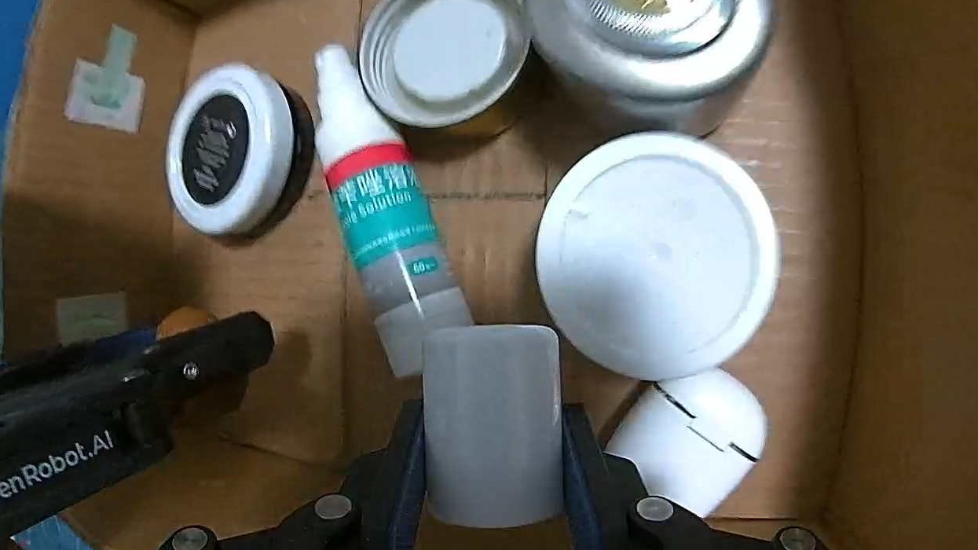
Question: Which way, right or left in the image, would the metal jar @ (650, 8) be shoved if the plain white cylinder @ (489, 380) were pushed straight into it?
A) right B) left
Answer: A) right

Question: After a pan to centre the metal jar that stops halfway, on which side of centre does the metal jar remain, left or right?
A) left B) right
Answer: B) right

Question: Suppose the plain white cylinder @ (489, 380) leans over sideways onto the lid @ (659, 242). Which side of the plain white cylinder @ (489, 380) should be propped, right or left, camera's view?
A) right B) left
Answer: A) right

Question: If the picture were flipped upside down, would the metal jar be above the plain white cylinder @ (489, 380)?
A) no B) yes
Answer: A) no

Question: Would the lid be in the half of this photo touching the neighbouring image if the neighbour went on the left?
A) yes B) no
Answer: B) no

